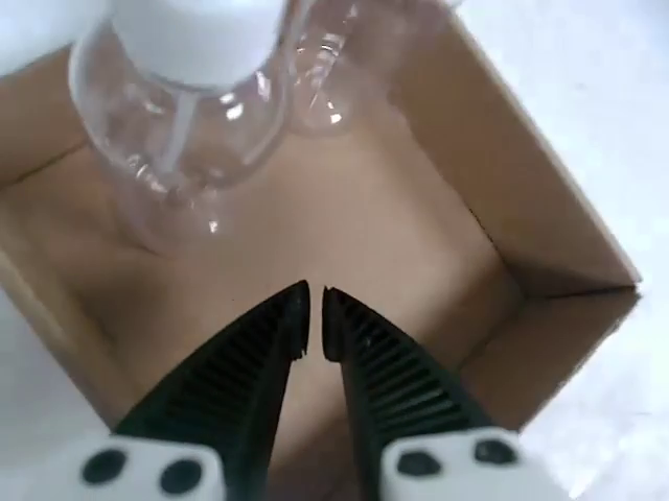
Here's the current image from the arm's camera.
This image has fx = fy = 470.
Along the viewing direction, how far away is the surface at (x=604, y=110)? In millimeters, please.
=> 248mm
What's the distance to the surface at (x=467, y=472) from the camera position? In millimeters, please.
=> 74mm
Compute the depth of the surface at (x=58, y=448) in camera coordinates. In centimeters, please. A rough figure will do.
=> 17cm
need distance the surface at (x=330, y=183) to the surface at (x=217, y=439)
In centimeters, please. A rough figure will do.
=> 14cm
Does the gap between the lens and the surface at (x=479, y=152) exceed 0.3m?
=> no
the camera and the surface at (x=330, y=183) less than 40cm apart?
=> yes
